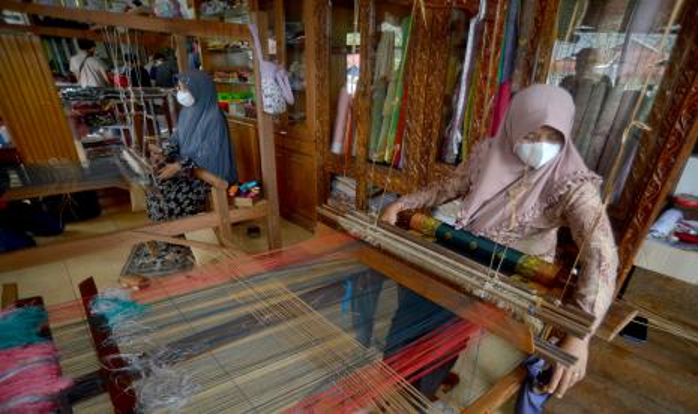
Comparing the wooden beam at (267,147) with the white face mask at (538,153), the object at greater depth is the wooden beam.
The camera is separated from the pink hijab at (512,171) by 139 centimeters.
